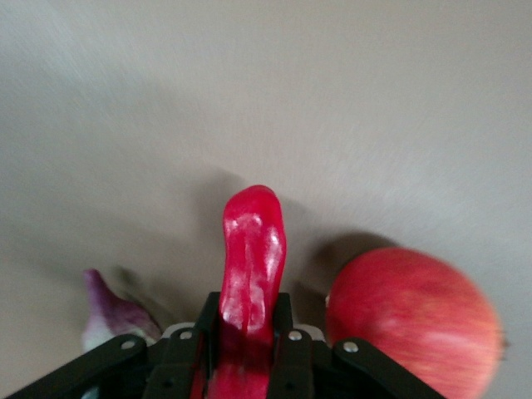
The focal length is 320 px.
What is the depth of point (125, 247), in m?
0.176
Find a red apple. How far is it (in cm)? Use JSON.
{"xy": [411, 319], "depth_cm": 13.3}
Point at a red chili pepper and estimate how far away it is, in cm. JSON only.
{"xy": [251, 250], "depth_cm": 12.8}
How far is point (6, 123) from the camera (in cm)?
16.1
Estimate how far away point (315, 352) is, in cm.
11.6
